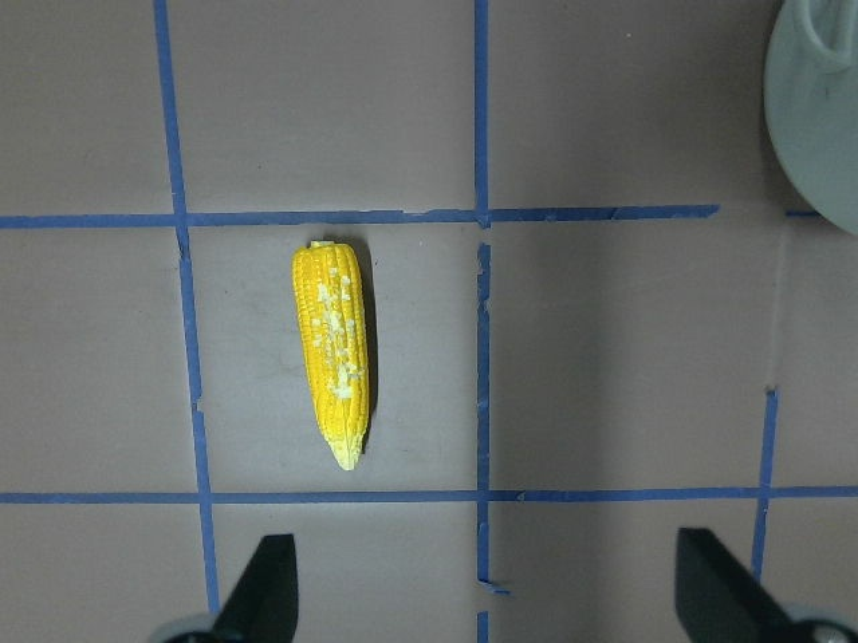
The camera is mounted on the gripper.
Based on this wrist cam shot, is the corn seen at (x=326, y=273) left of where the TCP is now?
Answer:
yes
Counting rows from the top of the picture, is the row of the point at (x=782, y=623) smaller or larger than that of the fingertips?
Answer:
larger
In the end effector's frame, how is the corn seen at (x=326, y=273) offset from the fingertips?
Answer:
left: 0.092 m, up: 0.060 m and forward: 0.300 m
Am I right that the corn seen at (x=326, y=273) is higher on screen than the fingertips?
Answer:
yes
